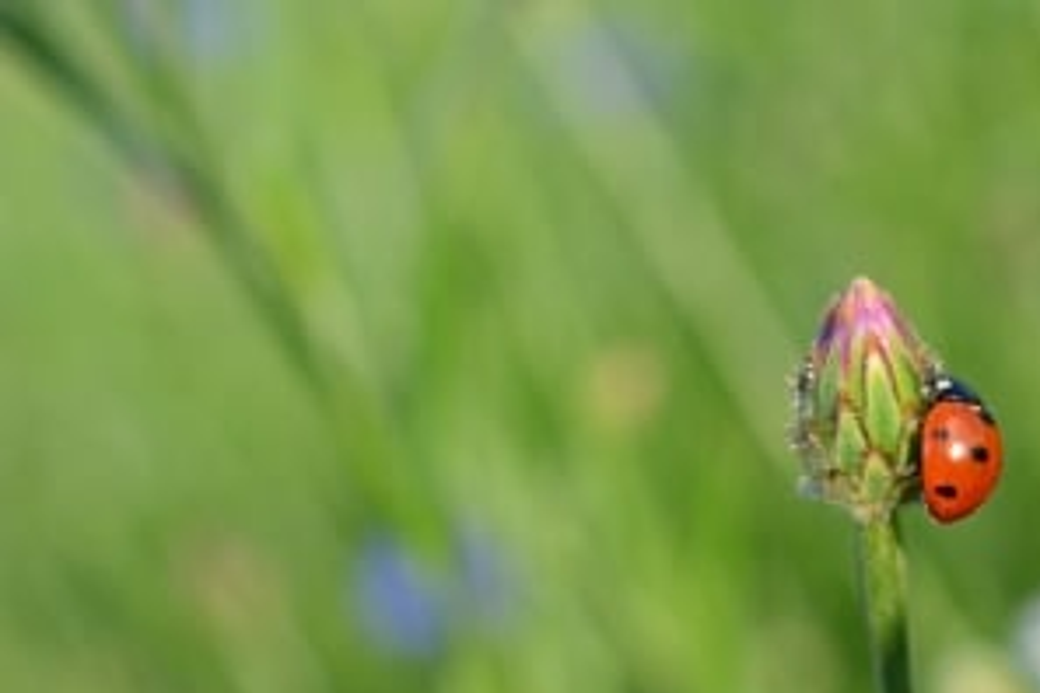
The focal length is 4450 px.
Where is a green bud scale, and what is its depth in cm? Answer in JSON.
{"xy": [863, 404], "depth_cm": 25.7}
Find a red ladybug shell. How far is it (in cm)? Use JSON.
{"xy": [957, 453], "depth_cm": 26.7}
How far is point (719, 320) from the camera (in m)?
0.61
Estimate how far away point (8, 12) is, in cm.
37.7
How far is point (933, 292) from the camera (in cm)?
68.7
